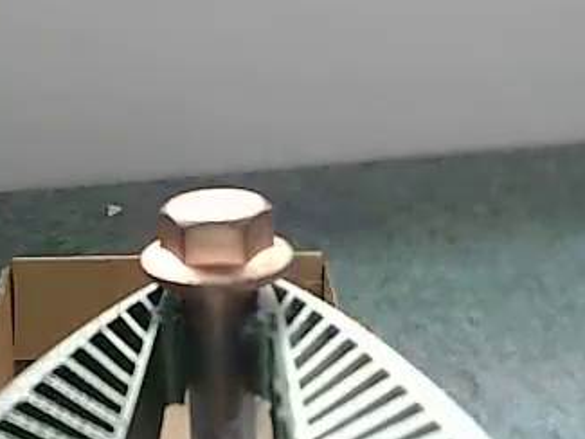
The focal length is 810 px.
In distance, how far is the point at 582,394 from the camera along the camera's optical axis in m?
0.420

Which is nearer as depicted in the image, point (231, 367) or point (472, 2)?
point (231, 367)

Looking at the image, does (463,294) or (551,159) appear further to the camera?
(551,159)

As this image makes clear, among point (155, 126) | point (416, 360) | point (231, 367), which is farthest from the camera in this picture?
point (155, 126)

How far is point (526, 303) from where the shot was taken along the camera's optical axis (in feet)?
1.554

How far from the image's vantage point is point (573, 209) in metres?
0.560

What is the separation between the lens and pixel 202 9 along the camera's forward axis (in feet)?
1.601

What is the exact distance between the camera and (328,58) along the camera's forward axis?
0.533 meters

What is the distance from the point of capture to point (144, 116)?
516 mm

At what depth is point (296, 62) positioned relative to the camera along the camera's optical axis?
52.7 cm

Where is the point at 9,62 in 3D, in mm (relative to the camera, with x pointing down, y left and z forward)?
(-93, 168, 469)

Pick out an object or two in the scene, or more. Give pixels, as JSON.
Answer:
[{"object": "copper bolt", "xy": [215, 238]}]

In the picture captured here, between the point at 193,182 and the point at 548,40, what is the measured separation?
26.9cm

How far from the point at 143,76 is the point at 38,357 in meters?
0.197

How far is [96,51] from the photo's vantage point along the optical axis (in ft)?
1.582

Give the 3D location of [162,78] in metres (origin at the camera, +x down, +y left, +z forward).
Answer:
(-0.089, 0.082, 0.505)

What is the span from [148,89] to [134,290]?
171 millimetres

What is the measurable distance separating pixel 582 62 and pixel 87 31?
354 mm
